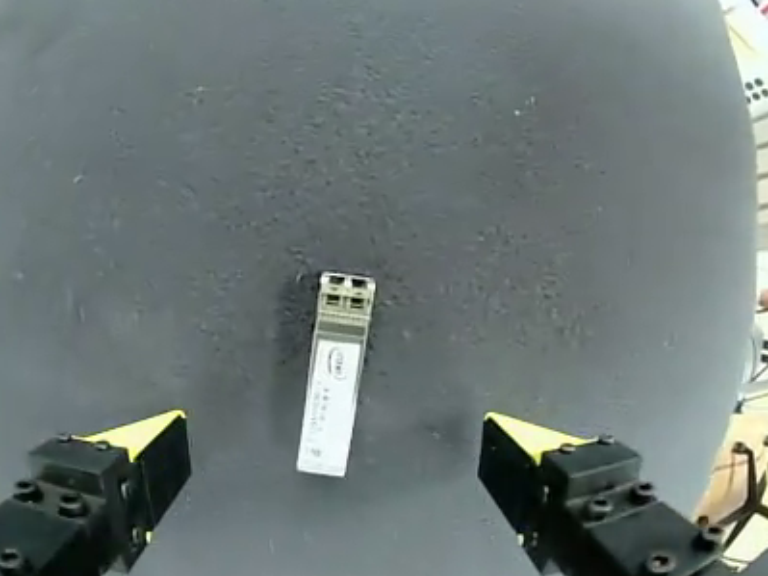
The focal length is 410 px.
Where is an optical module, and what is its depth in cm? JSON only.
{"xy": [333, 374], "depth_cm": 10.3}
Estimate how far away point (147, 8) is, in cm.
11.6
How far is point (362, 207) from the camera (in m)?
0.113
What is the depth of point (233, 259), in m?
0.113
